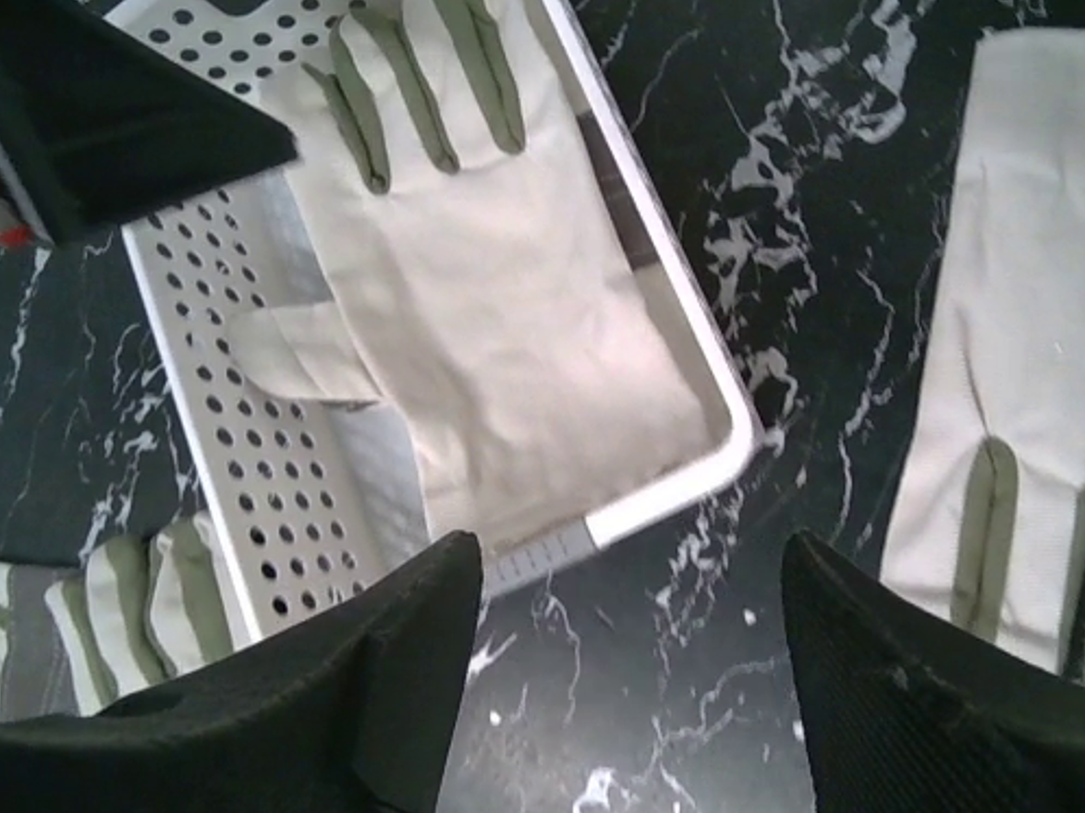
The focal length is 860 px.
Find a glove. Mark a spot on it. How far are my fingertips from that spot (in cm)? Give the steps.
Where the fingertips would meet: at (632, 551), depth: about 14.9 cm
Glove: at (486, 314), depth: about 37.3 cm
Ahead = object depth - fingertip depth = 37.3 - 14.9 = 22.4 cm
Right of the fingertips: about -6.7 cm
Down from the fingertips: about -7.4 cm
Distance = sqrt(ahead^2 + right^2 + down^2) = sqrt(22.4^2 + (-6.7)^2 + (-7.4)^2) = 24.5 cm
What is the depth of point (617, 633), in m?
0.368
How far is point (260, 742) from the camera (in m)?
0.064
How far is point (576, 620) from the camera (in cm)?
37.4
